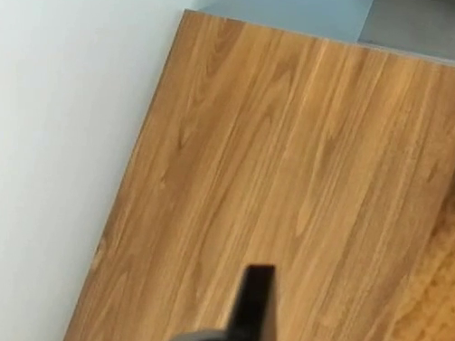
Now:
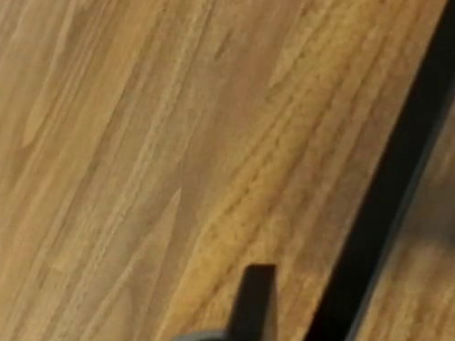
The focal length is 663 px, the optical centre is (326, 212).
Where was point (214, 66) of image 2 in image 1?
[426, 187]
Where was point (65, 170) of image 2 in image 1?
[326, 255]
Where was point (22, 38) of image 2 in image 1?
[290, 157]
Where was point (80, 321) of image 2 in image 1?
out of view
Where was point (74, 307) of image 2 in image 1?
out of view
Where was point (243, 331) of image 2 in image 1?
on the gripper
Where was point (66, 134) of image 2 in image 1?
[325, 229]
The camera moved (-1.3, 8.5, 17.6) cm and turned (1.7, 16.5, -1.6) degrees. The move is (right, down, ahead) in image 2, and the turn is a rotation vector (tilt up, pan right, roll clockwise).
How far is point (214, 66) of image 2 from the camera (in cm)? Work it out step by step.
Match in image 1: (426, 187)
Lens distortion: small
Without the rotation = (426, 187) rotated by (-1.7, -16.5, 1.6) degrees = (234, 207)
Shift in y = 207 - 66 = 141 px
Pixels from centre = 207 - 212 = -5 px
Depth = (focal length * move down - pixels from centre * move ahead) / shift = (663 * 8.5 - (-5) * 17.6) / 141 = (5635.5 - (-88)) / 141 = 5723.5 / 141 = 40.6 cm
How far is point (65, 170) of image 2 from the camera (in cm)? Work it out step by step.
Match in image 1: (326, 255)
Lens distortion: small
Without the rotation = (326, 255) rotated by (-1.7, -16.5, 1.6) degrees = (128, 274)
Shift in y = 274 - 170 = 104 px
Pixels from centre = 274 - 212 = 62 px
Depth = (focal length * move down - pixels from centre * move ahead) / shift = (663 * 8.5 - 62 * 17.6) / 104 = (5635.5 - 1091.2) / 104 = 4544.3 / 104 = 43.7 cm
